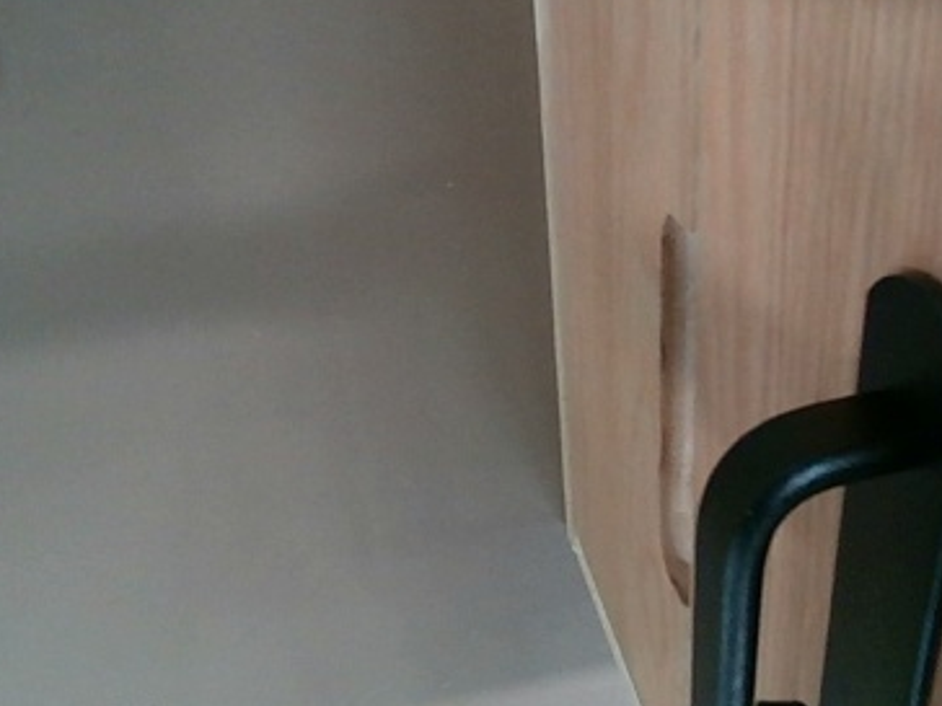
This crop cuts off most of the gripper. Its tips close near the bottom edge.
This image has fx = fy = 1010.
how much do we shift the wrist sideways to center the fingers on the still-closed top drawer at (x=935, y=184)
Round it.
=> right: 7 centimeters
